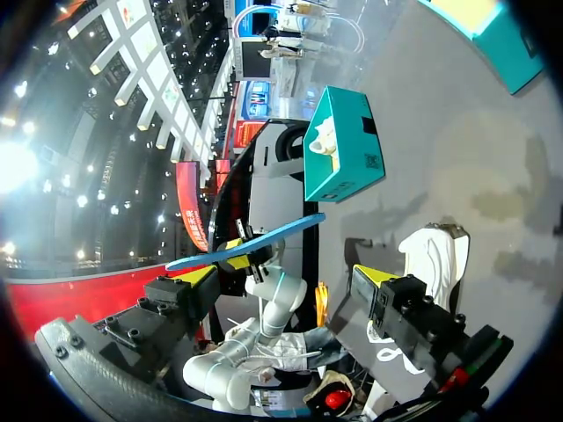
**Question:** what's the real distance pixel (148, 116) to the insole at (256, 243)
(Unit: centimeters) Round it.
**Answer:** It comes to 722 cm.

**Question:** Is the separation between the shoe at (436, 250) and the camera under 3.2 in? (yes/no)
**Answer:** No.

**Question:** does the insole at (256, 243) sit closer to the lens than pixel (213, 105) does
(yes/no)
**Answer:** Yes.

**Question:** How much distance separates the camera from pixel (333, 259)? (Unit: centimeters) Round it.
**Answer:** The camera is 79 cm from pixel (333, 259).

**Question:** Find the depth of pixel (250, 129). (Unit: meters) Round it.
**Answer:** That's 7.45 m.

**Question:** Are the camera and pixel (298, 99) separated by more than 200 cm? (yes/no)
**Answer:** Yes.

